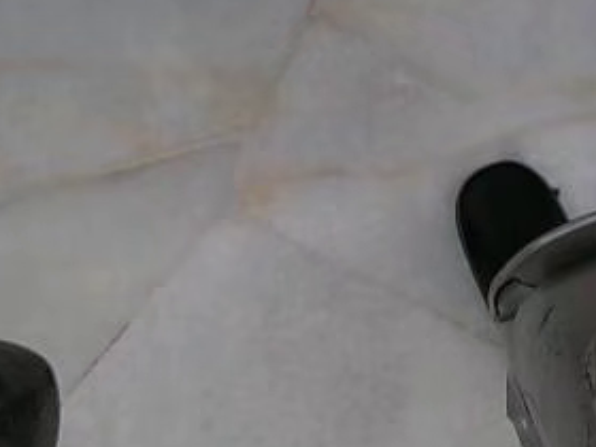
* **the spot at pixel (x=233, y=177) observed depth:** 0.63 m.
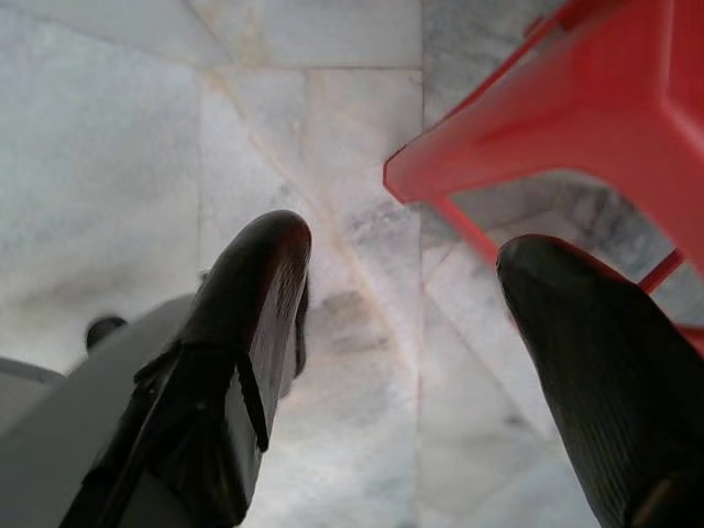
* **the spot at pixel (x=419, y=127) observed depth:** 0.63 m.
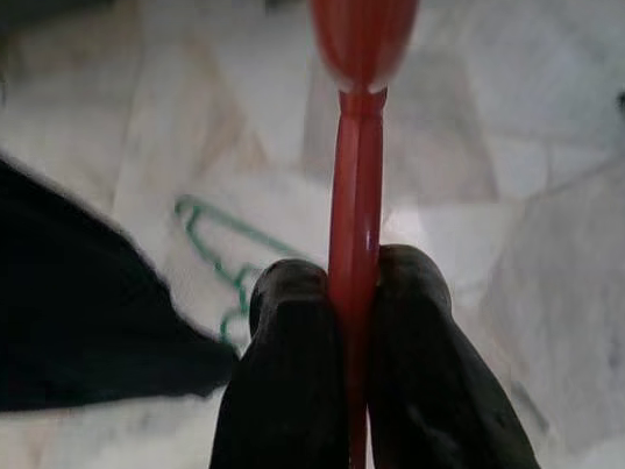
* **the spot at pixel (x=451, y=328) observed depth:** 0.07 m.
